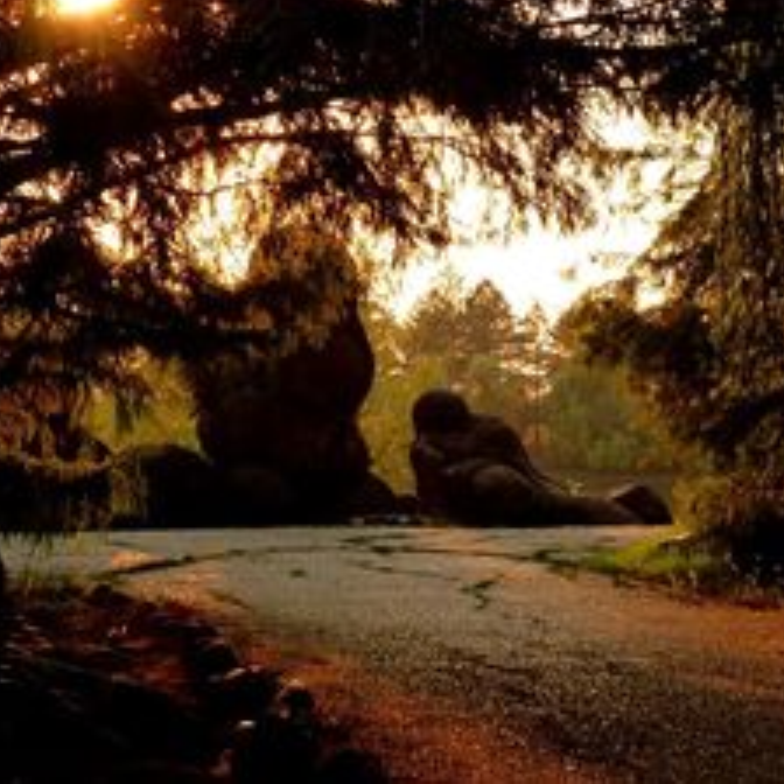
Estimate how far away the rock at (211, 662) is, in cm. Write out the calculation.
Endpoints: (187, 670), (233, 647)
Physical size ≈ 30.0 cm
Size in pixels = √((233 - 187)² + (670 - 647)²) = 51 px
Focal length ≈ 1320 px
Depth = focal length · physical size / size in pixels = 1320 · 30.0 / 51 = 776.5 cm
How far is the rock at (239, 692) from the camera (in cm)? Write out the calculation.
Endpoints: (206, 701), (281, 685)
Physical size ≈ 38.3 cm
Size in pixels = √((281 - 206)² + (701 - 685)²) = 77 px
Depth = focal length · physical size / size in pixels = 1320 · 38.3 / 77 = 656.6 cm
